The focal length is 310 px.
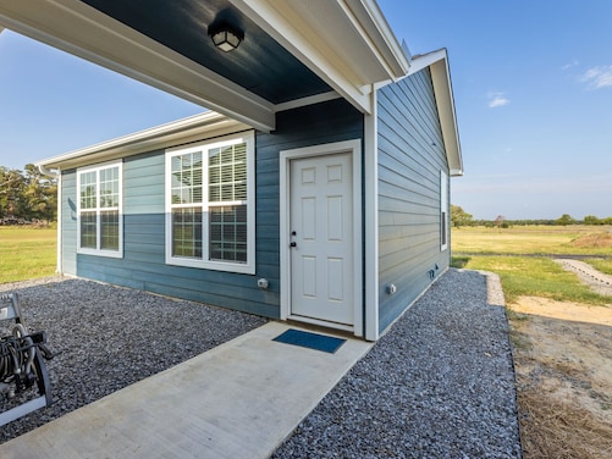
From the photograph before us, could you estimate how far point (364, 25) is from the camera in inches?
88.7

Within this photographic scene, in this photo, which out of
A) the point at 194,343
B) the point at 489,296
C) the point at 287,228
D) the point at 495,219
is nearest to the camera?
the point at 194,343

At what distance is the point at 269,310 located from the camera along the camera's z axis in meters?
4.12

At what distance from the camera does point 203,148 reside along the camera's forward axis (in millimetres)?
4719

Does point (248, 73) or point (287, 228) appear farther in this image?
point (287, 228)

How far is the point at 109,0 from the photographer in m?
1.87

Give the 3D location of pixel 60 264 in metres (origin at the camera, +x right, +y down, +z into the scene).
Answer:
(-5.89, 0.82, 7.10)

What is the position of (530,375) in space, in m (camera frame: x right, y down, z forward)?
(1.91, 1.24, 2.83)

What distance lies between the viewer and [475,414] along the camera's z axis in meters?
2.21

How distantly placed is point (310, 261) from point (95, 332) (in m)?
2.66

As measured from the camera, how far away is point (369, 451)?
1.81 m

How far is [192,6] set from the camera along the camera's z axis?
196 cm

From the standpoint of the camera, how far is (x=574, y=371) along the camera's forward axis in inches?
115

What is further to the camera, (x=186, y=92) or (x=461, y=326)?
(x=461, y=326)

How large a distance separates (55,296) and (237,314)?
3.50 m

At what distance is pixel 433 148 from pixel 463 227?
24.6 meters

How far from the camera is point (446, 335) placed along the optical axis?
3777 mm

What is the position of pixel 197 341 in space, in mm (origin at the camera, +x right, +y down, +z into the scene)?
(-1197, 1209, 3353)

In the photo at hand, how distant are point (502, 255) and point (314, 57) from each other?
13.0m

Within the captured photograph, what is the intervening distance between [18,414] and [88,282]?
513 centimetres

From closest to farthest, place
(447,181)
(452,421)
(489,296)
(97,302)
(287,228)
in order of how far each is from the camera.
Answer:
(452,421) < (287,228) < (97,302) < (489,296) < (447,181)

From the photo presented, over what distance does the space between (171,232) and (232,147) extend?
1.86m

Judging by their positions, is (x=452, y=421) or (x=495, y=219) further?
(x=495, y=219)
